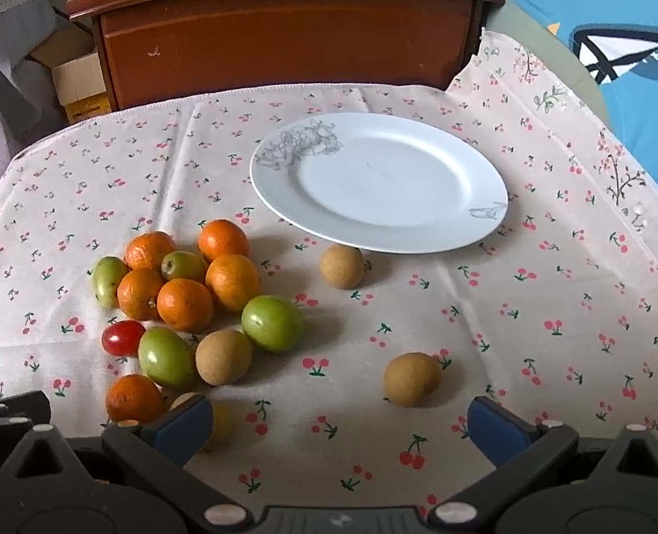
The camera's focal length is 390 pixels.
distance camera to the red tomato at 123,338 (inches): 8
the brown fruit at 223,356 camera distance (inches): 7
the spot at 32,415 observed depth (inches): 5
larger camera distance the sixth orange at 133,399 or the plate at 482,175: plate
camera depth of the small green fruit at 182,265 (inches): 9
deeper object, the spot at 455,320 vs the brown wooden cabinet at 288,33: brown wooden cabinet at 288,33
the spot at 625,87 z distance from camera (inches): 8
